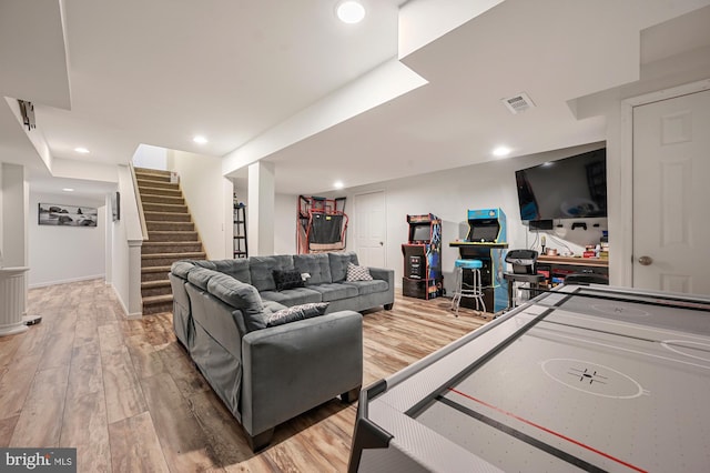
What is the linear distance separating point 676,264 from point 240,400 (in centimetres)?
311

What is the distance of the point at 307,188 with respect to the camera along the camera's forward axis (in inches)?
260

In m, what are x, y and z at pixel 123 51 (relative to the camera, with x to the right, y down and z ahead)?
(-1.67, -1.33, 2.12)

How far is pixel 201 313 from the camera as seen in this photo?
2.26 m

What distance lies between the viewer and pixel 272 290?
384 cm

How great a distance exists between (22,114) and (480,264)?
5342 millimetres

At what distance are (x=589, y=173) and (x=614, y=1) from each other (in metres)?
2.53

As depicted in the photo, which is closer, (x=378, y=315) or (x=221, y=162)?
(x=378, y=315)

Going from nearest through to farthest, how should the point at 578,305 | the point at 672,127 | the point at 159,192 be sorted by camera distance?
the point at 578,305 < the point at 672,127 < the point at 159,192

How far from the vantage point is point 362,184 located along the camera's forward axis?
6.67 metres

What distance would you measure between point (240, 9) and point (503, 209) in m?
4.38

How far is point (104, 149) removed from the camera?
4352 mm

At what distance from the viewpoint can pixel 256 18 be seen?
181cm

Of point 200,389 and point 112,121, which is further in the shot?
point 112,121

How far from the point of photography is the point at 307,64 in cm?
229

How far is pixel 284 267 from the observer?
13.3 feet

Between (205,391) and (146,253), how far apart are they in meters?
3.82

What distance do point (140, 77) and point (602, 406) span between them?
3.42 m

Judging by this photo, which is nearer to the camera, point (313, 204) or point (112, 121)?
point (112, 121)

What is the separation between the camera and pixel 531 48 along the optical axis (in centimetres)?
161

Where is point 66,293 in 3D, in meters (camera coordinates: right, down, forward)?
(-5.48, 1.08, 5.58)

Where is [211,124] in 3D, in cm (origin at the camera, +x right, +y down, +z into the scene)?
(-172, -134, 352)

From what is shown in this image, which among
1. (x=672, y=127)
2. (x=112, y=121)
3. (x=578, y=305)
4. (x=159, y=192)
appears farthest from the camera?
(x=159, y=192)
